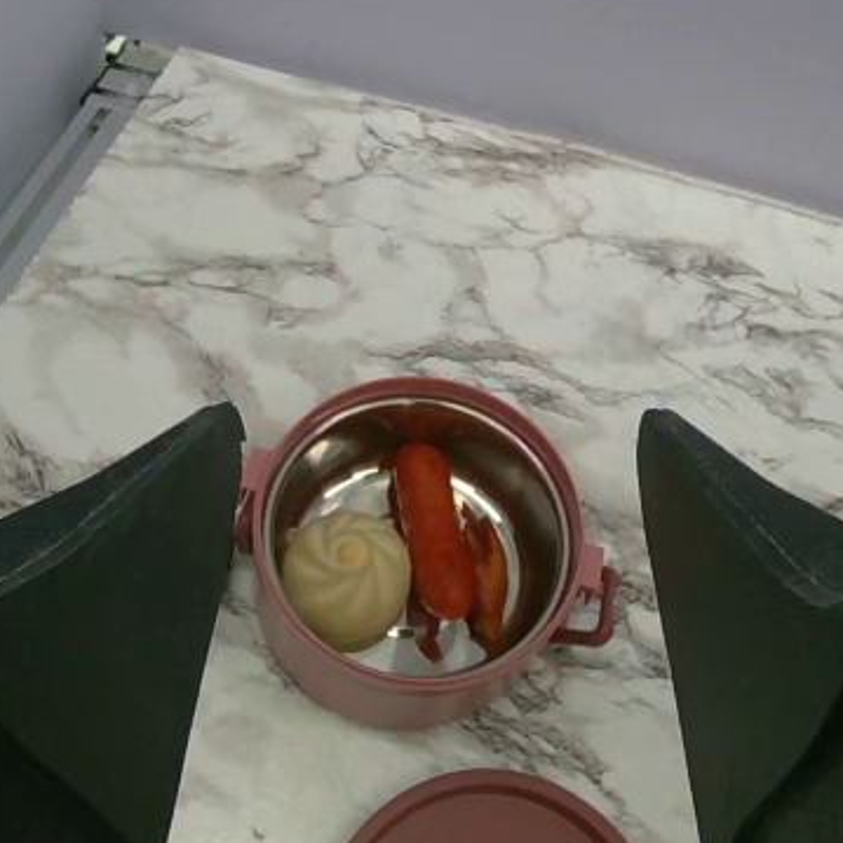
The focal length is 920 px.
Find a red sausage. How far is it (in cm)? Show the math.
Pixel: (421, 477)
Edge pixels: (418, 445), (451, 618)
Apparent size = √((451 - 418)² + (618 - 445)²) = 176 px
Physical size ≈ 8.6 cm
Distance = focal length · physical size / apparent size = 920 · 8.6 / 176 = 45.0 cm
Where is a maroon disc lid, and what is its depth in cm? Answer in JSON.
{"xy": [475, 818], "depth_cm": 38.3}
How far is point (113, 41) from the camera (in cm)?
67.7
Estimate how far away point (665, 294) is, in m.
0.599
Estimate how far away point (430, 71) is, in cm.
65.7
